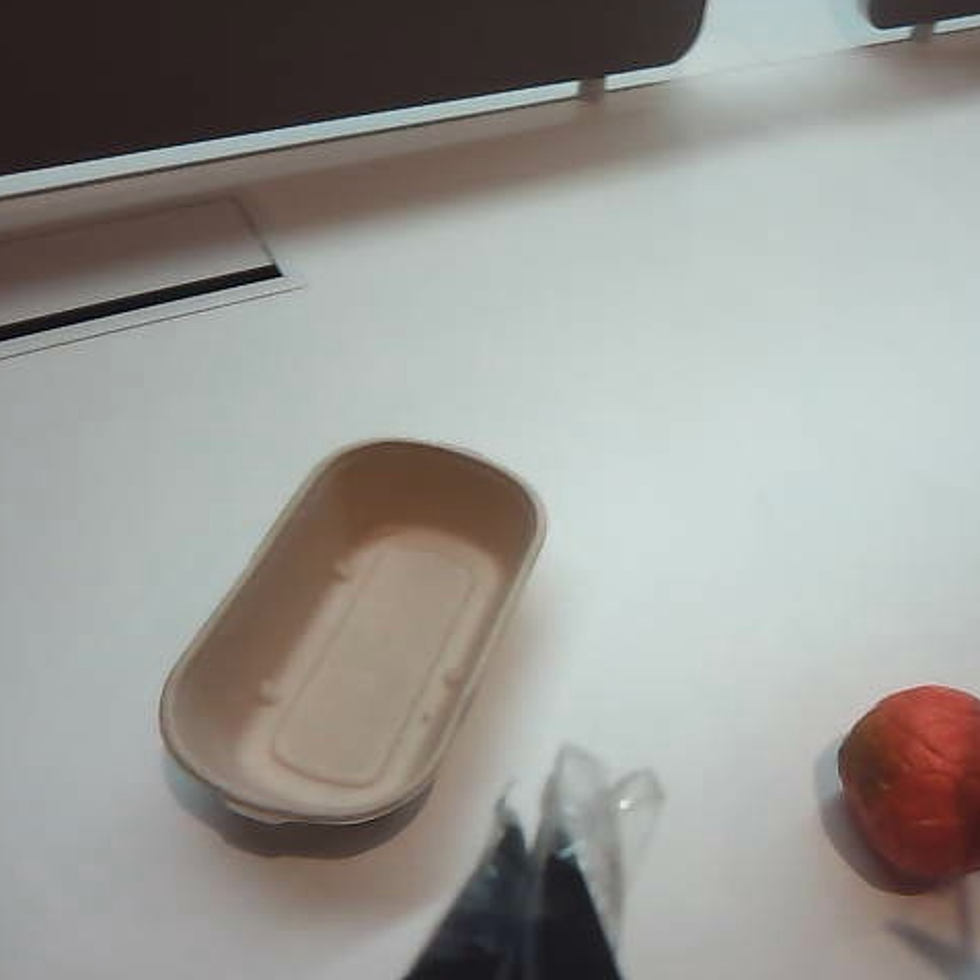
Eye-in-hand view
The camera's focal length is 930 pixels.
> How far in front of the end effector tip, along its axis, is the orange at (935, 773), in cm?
19.9 cm.
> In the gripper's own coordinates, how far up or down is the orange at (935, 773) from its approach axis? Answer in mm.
It's 191 mm down.
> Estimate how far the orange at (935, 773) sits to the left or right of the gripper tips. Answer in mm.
From here, 128 mm to the right.
